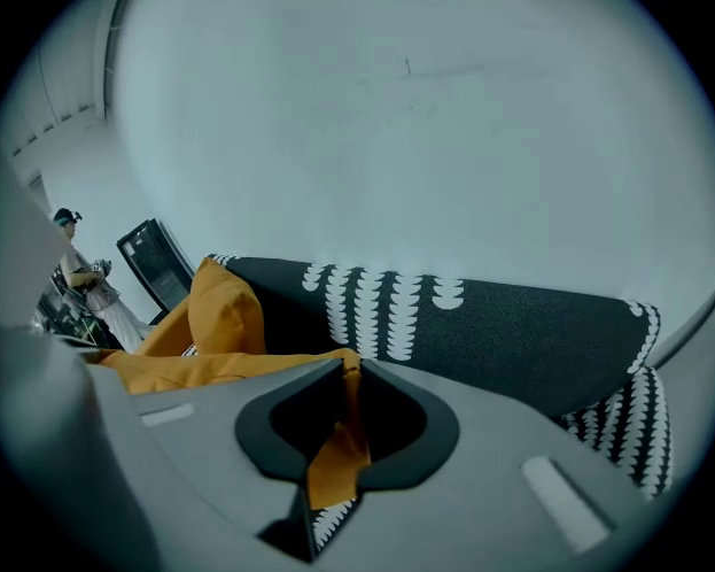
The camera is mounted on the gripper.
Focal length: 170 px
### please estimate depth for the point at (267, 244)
438 mm

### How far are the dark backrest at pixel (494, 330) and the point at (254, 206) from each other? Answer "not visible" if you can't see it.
550 mm

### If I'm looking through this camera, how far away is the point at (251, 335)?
258 mm

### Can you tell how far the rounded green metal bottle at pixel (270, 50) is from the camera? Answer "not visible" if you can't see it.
not visible

